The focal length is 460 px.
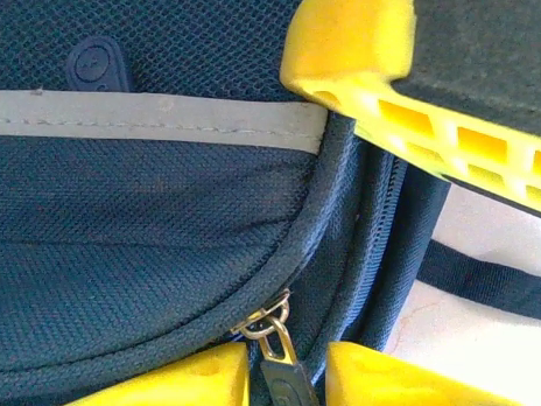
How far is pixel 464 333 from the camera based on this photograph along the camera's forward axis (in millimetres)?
246

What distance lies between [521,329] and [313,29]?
240 mm

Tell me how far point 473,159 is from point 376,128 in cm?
1.8

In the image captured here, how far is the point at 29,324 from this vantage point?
0.082 meters

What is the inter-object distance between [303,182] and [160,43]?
41 millimetres

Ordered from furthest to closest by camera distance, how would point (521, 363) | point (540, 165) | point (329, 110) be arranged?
point (521, 363)
point (329, 110)
point (540, 165)

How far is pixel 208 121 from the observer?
0.090m

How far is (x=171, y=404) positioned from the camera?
7.2 cm

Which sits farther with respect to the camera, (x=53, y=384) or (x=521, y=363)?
(x=521, y=363)

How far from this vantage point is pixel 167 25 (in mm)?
93

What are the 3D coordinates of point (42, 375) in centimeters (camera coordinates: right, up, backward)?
(-3.8, -2.9, -7.8)

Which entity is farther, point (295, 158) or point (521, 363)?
point (521, 363)

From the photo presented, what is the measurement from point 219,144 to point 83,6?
0.042 metres

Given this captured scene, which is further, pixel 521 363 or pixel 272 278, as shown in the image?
pixel 521 363

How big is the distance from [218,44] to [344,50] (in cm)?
3.4

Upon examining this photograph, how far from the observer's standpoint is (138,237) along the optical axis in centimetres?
9.2

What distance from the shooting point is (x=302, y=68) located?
0.076m

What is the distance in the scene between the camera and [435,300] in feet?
0.807

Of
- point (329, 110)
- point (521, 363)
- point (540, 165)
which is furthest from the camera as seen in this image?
point (521, 363)

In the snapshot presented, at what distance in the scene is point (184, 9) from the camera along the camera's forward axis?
0.305 ft

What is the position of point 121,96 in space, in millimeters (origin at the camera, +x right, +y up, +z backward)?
(-30, 21, -92)

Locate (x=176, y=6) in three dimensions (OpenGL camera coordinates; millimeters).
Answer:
(-19, 40, -93)

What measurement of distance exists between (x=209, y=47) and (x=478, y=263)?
8.47 inches
